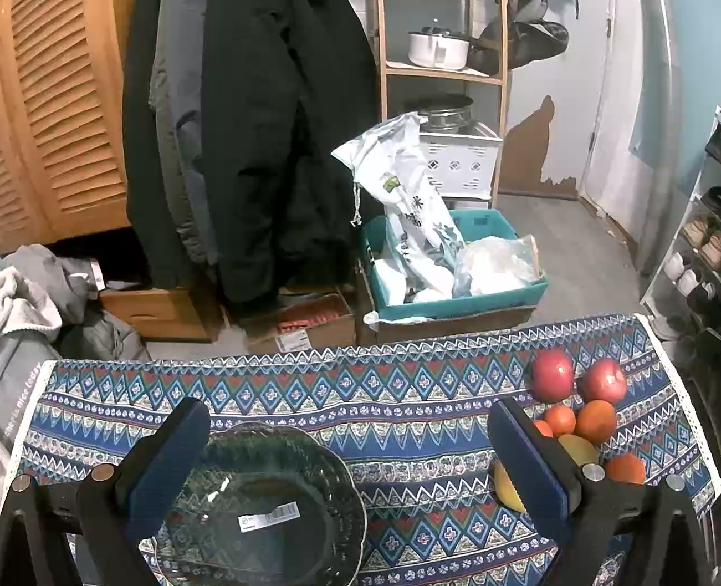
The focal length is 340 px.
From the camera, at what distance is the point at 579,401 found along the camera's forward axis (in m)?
0.416

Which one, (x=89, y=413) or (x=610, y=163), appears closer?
(x=89, y=413)

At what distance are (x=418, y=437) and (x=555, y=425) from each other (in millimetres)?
181

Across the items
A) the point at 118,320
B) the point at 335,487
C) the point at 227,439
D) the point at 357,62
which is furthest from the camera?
the point at 118,320

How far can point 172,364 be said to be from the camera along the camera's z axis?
444mm

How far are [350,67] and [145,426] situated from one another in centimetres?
75.7

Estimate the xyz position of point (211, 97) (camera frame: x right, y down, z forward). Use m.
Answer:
(-0.223, -0.302, 0.421)

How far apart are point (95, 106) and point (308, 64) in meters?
0.437

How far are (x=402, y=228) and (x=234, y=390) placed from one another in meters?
0.393

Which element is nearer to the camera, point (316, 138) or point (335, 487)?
point (335, 487)

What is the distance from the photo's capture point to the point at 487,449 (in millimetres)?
378

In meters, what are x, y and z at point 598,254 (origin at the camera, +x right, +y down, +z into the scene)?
(1.111, -0.187, 1.294)

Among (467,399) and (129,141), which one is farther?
(129,141)

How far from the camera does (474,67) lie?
2.421 ft

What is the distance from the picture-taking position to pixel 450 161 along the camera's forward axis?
728 mm

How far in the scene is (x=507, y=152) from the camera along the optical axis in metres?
1.501

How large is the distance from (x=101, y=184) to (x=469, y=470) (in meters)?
0.861

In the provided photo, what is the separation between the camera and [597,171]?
57.38 inches

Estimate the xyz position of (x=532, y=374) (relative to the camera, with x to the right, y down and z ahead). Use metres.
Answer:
(0.239, 0.111, 0.419)

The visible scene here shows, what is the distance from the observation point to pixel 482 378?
1.453ft

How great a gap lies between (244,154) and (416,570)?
0.583 m

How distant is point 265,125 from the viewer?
0.468 metres

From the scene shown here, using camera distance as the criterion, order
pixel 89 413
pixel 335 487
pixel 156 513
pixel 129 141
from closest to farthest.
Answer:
pixel 156 513, pixel 335 487, pixel 89 413, pixel 129 141
